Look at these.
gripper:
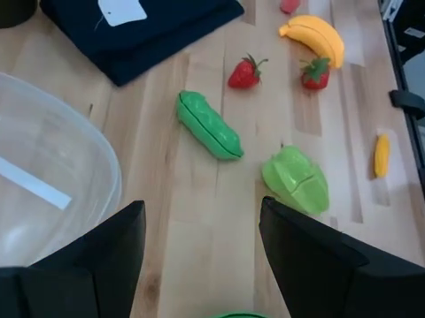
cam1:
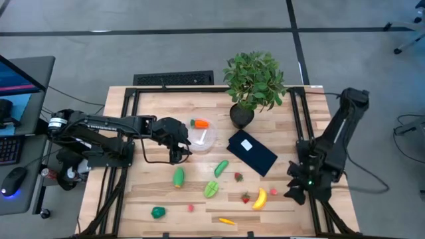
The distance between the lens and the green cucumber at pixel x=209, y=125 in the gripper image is twenty-nine centimetres.
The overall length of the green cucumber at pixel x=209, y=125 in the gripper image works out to nine centimetres.
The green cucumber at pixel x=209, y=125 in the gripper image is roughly three centimetres across.
